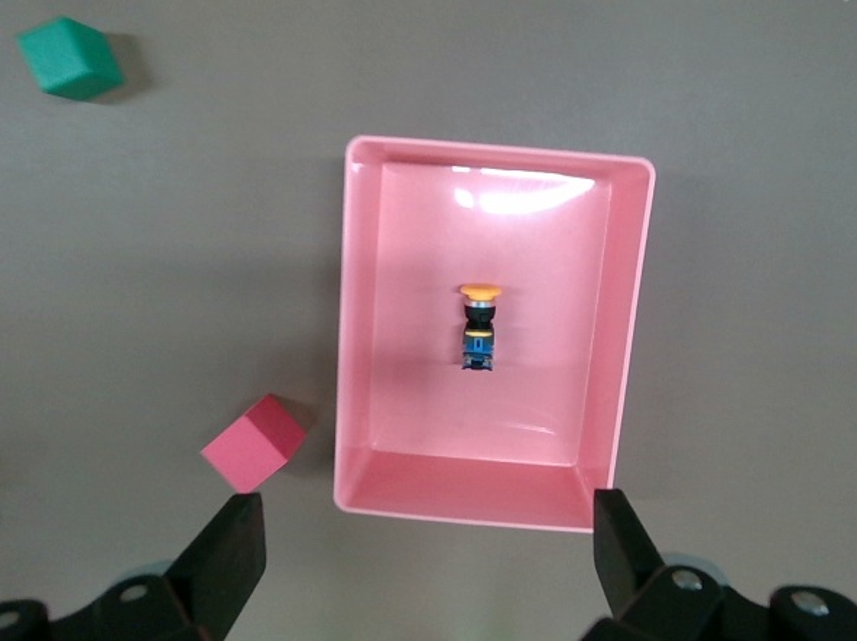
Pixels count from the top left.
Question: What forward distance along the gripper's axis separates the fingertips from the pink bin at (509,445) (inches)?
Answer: Around 15.9 in to go.

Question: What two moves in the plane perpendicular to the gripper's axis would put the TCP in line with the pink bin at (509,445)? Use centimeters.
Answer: You'd move 6.0 cm to the right and 14.2 cm down.

